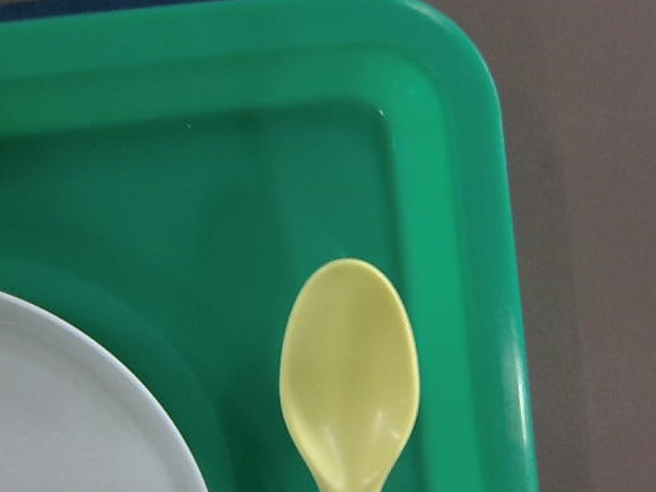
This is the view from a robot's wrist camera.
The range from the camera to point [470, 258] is 7 in.
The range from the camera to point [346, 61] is 7 in.
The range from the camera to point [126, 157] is 7 in.
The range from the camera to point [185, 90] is 7 in.
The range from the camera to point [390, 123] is 7 in.
